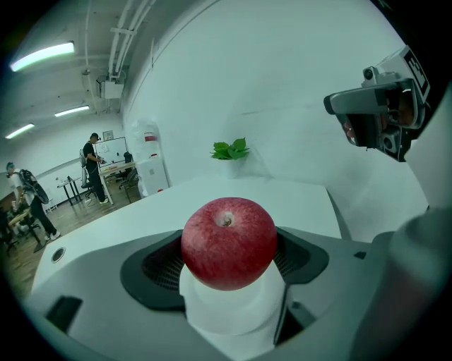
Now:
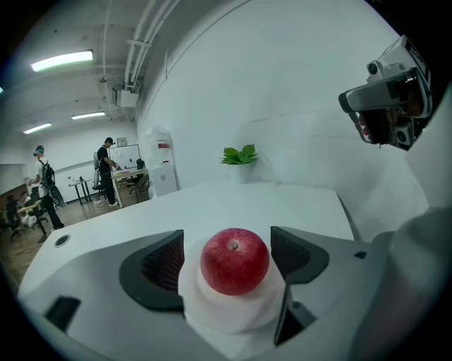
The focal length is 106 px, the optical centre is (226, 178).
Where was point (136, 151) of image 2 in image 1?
[123, 144]
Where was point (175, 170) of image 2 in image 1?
[164, 163]
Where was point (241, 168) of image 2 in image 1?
[232, 163]
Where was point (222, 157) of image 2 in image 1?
[212, 152]
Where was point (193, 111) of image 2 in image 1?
[180, 101]
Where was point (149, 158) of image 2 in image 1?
[136, 152]
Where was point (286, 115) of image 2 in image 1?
[278, 109]
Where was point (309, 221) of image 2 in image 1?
[299, 219]
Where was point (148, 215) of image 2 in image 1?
[141, 217]
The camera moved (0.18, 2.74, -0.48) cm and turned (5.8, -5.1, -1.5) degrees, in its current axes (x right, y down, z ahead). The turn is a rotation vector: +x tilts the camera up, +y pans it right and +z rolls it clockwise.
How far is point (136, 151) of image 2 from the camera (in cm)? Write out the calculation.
Same point in image 1: (123, 144)
Lens distortion: too large to triangulate
Estimated depth ≈ 358.1 cm
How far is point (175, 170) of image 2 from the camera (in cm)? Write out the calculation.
Same point in image 1: (164, 163)
Lens distortion: too large to triangulate
Estimated depth ≈ 127.8 cm
